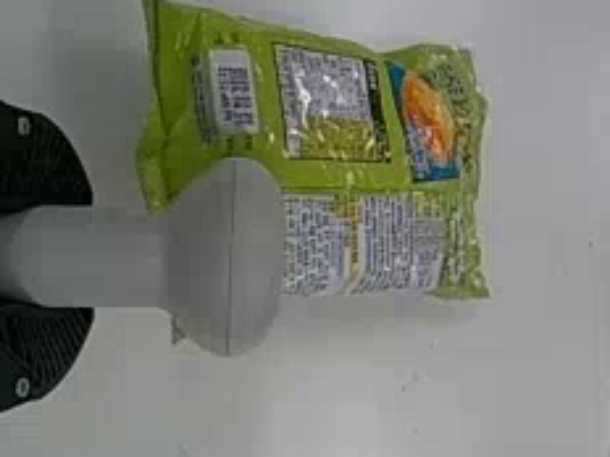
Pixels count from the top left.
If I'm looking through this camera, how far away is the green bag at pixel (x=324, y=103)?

Roughly 28.7 cm.

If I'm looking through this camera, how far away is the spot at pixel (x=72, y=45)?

Roughly 28.1 cm.

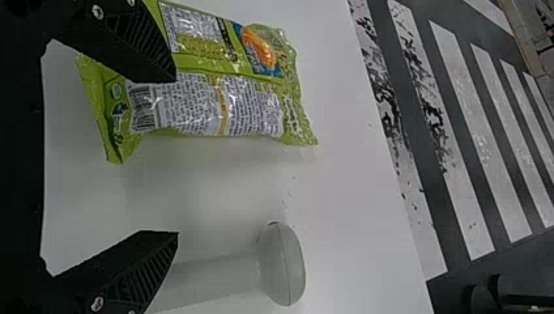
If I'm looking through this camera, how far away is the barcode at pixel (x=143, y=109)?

Roughly 21.6 cm.

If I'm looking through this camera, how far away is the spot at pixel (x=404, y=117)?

Roughly 200.1 cm.

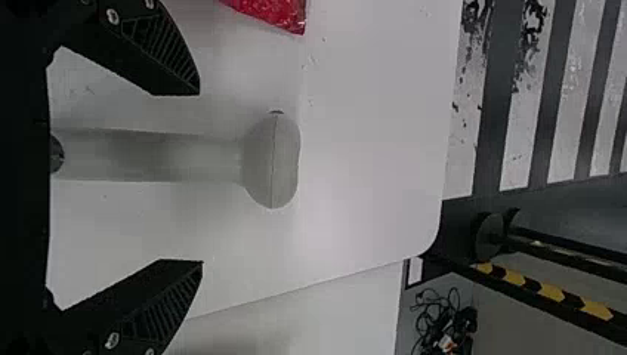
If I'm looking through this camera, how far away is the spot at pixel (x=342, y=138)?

Roughly 31.8 cm.

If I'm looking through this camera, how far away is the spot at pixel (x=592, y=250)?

Roughly 186.4 cm.

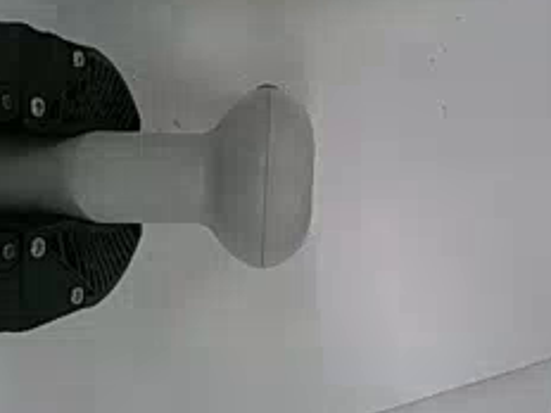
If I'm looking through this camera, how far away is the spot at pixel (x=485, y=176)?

Roughly 32.9 cm.

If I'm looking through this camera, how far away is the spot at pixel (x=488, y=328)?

Roughly 34.6 cm.

